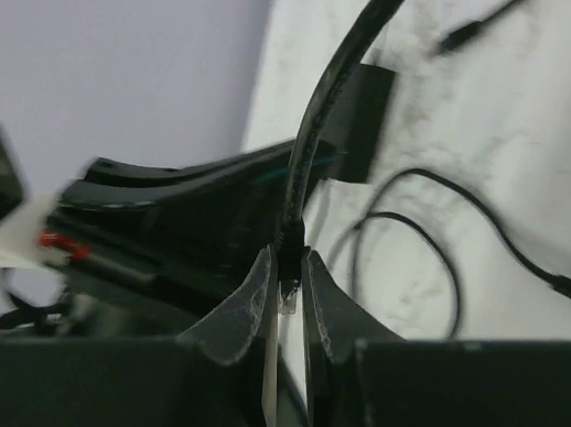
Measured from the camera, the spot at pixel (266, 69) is 70 centimeters away.
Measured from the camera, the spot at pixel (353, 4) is 45 centimeters away.
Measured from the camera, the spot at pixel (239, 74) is 77 centimeters away.
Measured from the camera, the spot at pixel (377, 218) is 39 centimeters away.
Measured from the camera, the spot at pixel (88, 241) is 18 centimeters away.
